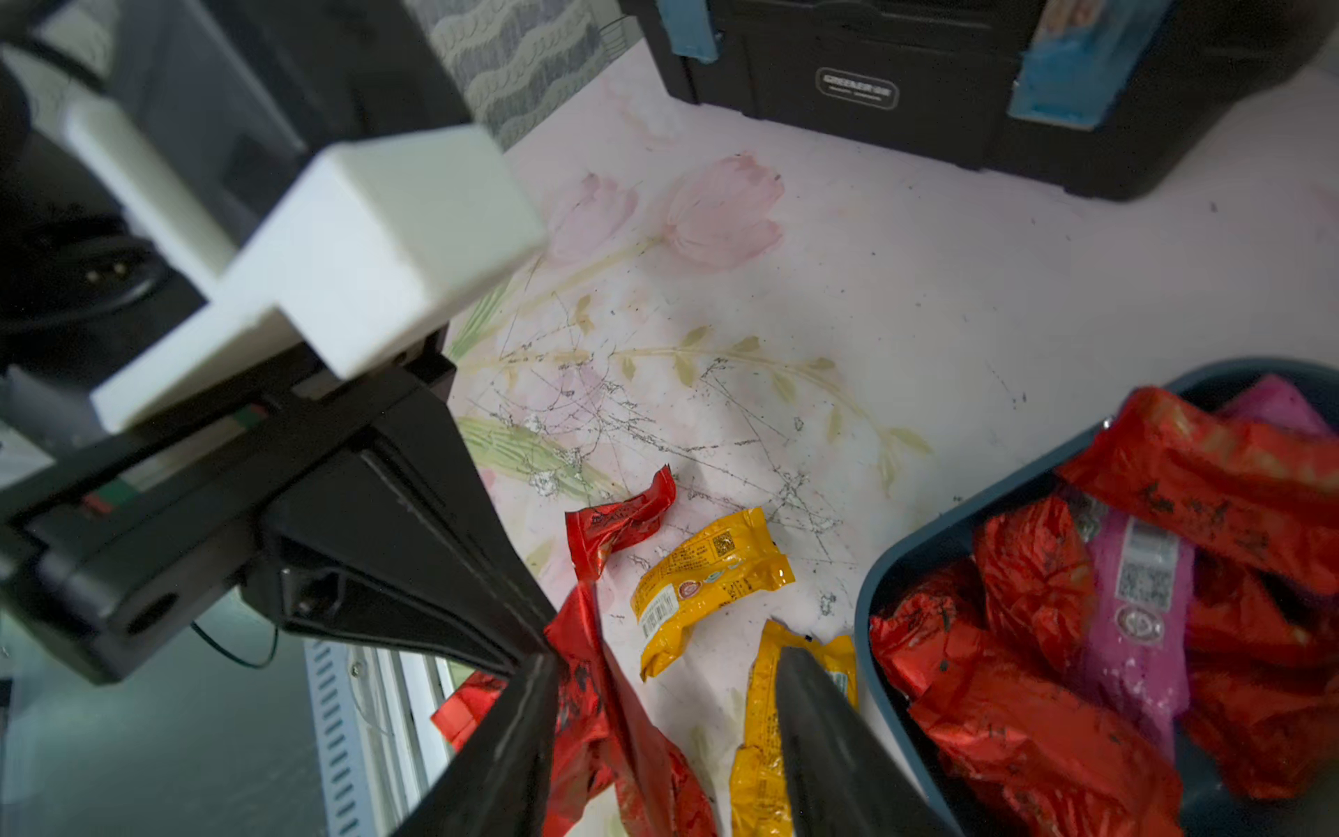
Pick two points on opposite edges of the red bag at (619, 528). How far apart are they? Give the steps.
Actual size ≈ 7.9 cm
Edges: (569, 552), (672, 503)
Apparent size = √((672 − 569)² + (552 − 503)²) = 114 px
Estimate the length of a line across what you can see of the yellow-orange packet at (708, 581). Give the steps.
Actual size ≈ 9.3 cm
Edges: (641, 629), (770, 539)
Apparent size = √((770 − 641)² + (629 − 539)²) = 157 px
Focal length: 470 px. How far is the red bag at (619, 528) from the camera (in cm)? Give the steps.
Depth = focal length × actual size / apparent size = 470 × 7.9 / 114 = 32.6 cm
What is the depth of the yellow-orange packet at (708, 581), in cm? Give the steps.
Depth = focal length × actual size / apparent size = 470 × 9.3 / 157 = 27.8 cm
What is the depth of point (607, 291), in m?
0.418
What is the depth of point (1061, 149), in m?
0.298
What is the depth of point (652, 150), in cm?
45.2
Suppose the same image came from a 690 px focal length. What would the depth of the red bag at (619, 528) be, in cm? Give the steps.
Depth = focal length × actual size / apparent size = 690 × 7.9 / 114 = 47.8 cm
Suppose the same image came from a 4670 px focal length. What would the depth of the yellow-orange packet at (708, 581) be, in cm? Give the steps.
Depth = focal length × actual size / apparent size = 4670 × 9.3 / 157 = 276.6 cm
